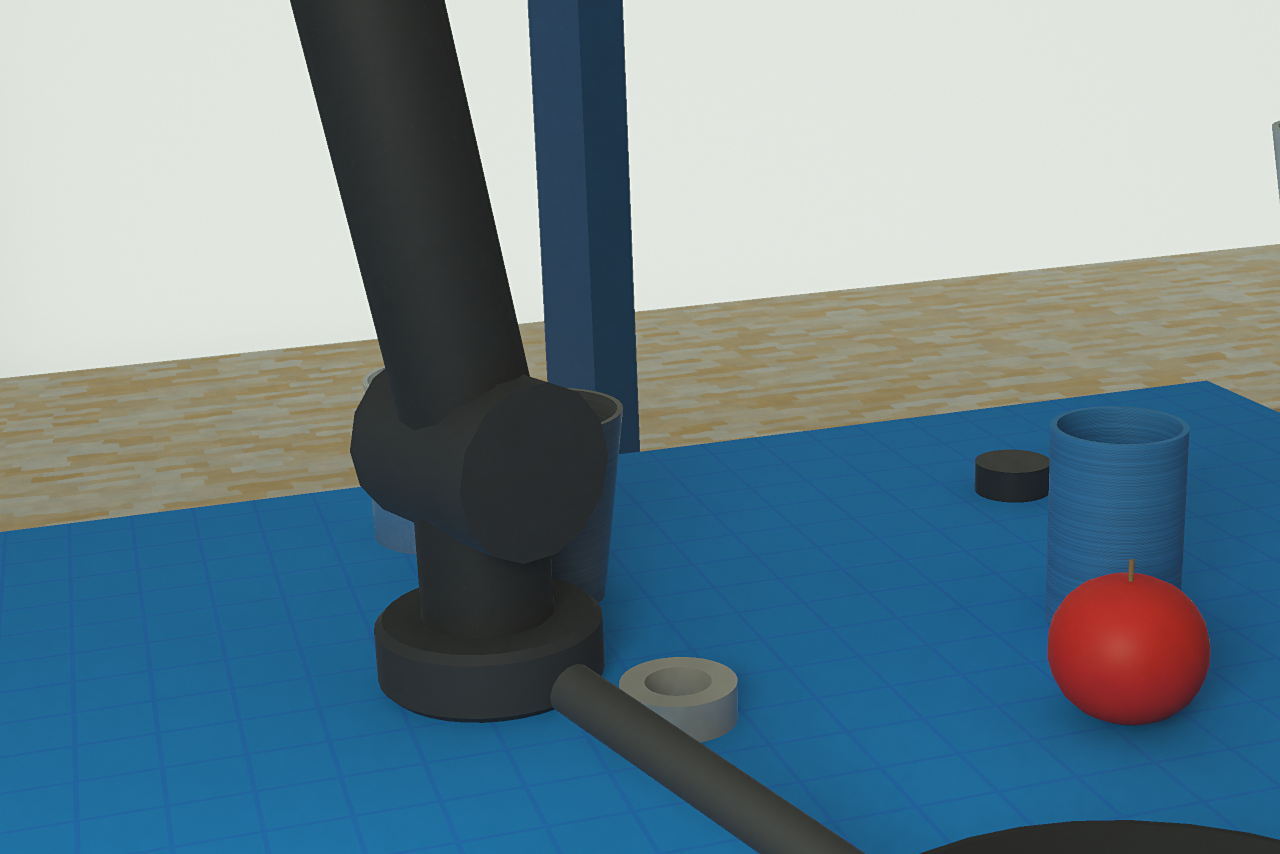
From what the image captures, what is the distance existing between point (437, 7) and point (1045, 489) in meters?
0.540

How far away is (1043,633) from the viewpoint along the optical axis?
38.47 inches

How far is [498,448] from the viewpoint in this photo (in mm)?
865

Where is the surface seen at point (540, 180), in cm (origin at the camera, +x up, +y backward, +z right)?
(48.4, -372.2, -19.6)

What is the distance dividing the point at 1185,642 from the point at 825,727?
0.167 meters

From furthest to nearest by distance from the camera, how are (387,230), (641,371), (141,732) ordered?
(641,371) → (141,732) → (387,230)

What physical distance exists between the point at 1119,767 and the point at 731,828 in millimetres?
217

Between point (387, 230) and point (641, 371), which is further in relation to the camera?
point (641, 371)

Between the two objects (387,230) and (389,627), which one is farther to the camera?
(389,627)

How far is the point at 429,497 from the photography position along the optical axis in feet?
2.886

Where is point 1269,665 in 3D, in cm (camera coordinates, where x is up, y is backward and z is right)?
(-11.7, -93.0, 30.9)

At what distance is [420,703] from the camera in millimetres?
903

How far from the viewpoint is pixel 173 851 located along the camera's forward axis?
794 millimetres

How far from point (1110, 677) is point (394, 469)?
1.122ft

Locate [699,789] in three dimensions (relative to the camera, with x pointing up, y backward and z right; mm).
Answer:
(-137, -718, 23)

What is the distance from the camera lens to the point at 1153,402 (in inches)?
53.67

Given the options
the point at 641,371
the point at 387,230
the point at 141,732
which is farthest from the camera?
the point at 641,371

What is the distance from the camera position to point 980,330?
5.320 metres

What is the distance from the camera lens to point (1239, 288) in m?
5.689

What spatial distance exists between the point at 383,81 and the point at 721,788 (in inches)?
13.01

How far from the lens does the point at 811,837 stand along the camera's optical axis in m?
0.687
